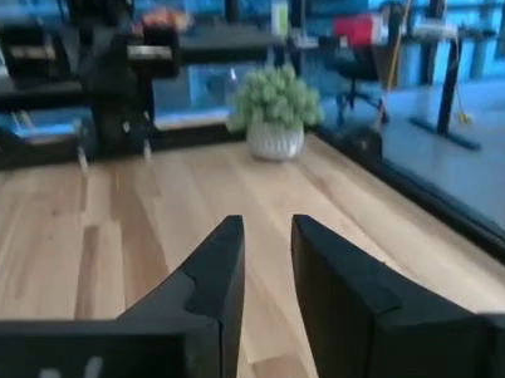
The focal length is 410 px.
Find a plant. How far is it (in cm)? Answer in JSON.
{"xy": [274, 101], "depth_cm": 59.7}
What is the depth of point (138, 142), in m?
0.69
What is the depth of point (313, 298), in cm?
8.5
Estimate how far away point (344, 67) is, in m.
3.36
